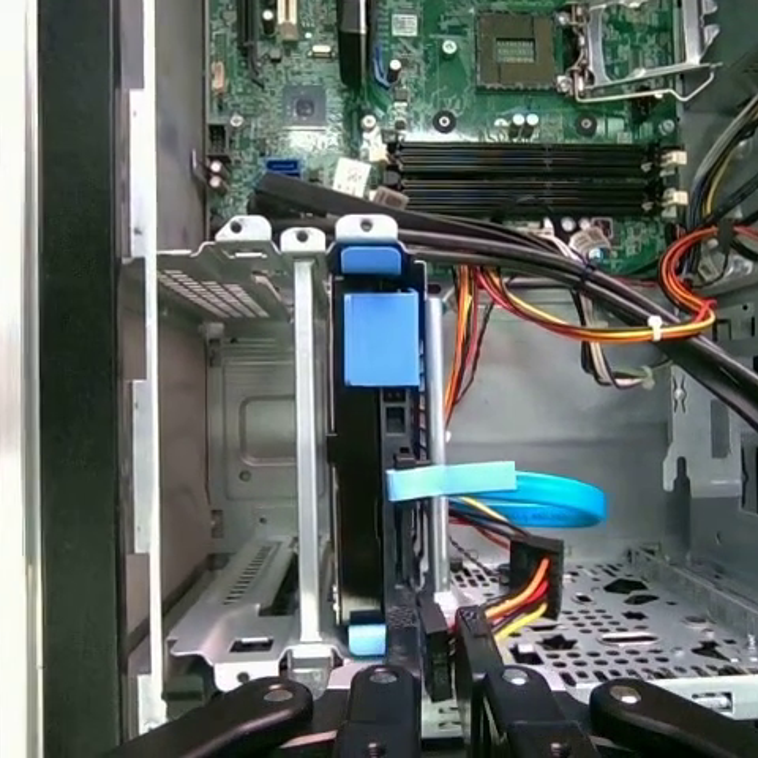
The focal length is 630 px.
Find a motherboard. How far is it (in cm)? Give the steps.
Position in the image: (435, 106)
Endpoints: (208, 93), (662, 145)
Size in pixels = √((662 - 208)² + (145 - 93)²) = 457 px
Actual size ≈ 23.1 cm
Depth = focal length × actual size / size in pixels = 630 × 23.1 / 457 = 31.8 cm
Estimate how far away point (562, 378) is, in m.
0.341
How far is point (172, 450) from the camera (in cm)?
25.8
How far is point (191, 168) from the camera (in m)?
0.286
